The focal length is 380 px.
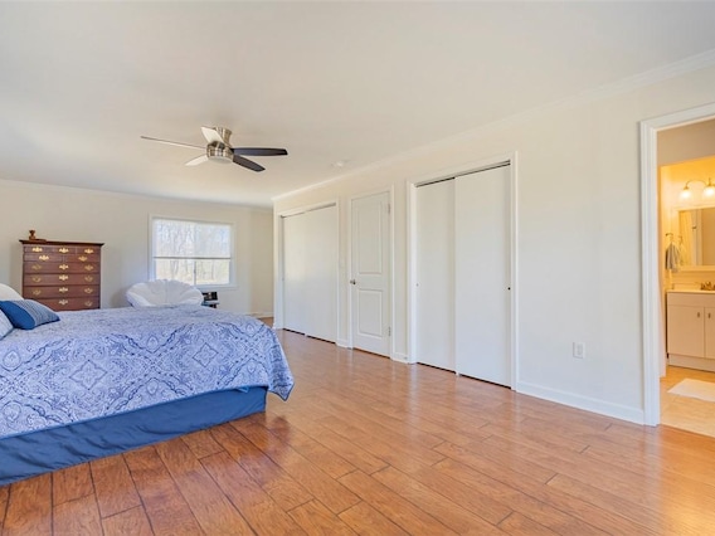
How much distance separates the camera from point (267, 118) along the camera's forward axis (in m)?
3.16

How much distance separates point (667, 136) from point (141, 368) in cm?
468

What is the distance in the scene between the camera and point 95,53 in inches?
86.8

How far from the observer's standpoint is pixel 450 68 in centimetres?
239

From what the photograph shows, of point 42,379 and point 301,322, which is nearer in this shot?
point 42,379

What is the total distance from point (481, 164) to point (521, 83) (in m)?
0.91

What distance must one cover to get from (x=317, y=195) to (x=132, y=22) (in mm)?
3651

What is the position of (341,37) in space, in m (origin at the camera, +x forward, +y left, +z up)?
(2.06, 0.08, 1.26)

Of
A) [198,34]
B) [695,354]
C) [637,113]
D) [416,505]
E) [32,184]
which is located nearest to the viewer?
[416,505]

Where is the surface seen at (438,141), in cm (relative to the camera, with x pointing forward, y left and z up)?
(376, -81, 126)

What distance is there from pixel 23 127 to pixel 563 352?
16.2ft

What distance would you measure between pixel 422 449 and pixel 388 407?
0.70 meters

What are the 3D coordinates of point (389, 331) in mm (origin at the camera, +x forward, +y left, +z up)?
(4461, -383, -753)

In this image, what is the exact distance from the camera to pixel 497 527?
1.56m

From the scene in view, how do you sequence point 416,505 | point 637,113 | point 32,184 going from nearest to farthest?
point 416,505, point 637,113, point 32,184

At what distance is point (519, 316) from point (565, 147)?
1.39 m

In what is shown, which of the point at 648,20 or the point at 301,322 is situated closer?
the point at 648,20

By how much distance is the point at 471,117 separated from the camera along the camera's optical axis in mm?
3183

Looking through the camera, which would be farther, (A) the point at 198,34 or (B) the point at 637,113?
(B) the point at 637,113

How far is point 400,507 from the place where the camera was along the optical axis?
170cm

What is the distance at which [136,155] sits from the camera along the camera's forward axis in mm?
4127

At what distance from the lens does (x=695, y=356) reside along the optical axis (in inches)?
152

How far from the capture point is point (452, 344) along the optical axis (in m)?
3.86
